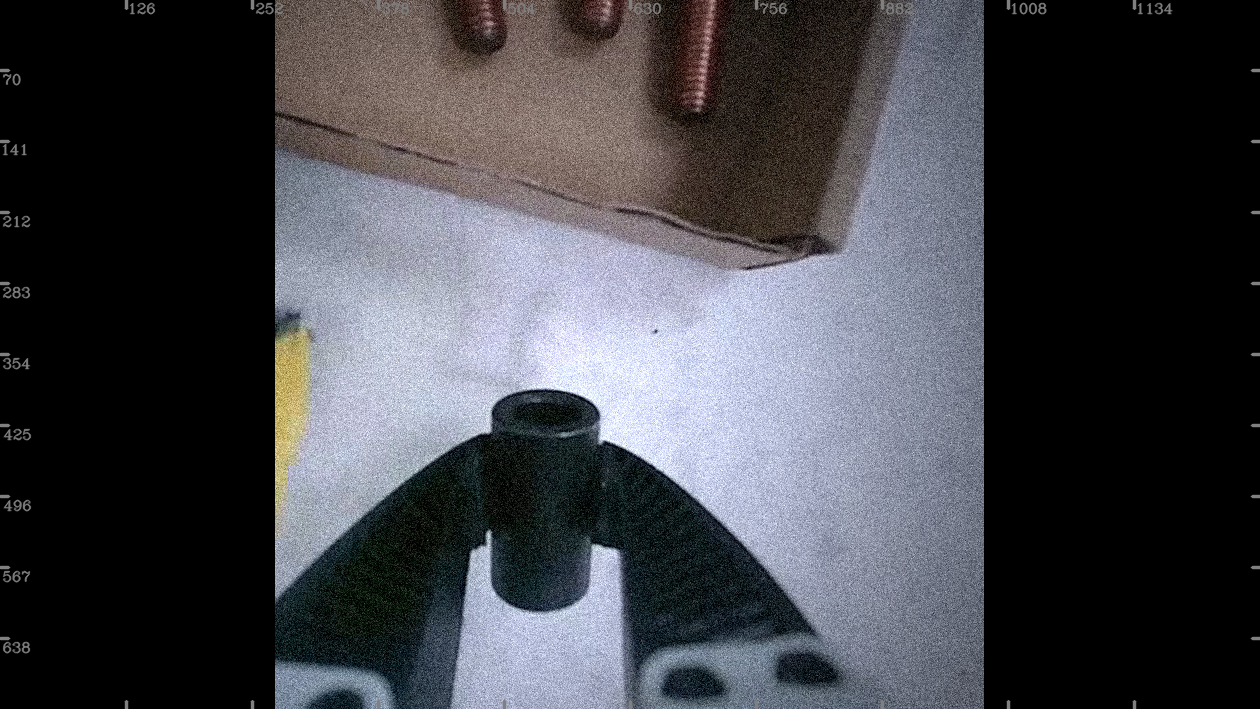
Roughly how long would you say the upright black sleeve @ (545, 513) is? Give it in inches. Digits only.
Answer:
1.6
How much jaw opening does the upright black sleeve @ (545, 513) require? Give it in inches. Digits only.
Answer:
0.8
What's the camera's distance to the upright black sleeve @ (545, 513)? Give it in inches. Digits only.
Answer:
4.9
